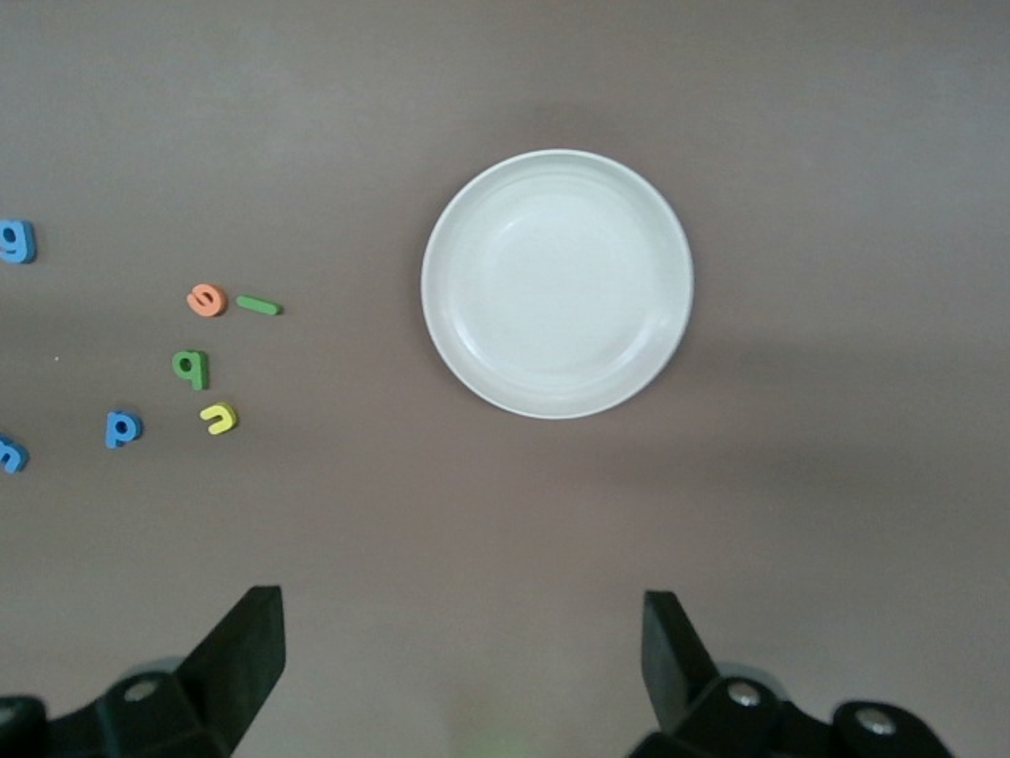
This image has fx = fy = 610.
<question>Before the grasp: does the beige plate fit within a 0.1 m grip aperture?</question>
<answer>no</answer>
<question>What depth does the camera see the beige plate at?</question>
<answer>0.470 m</answer>
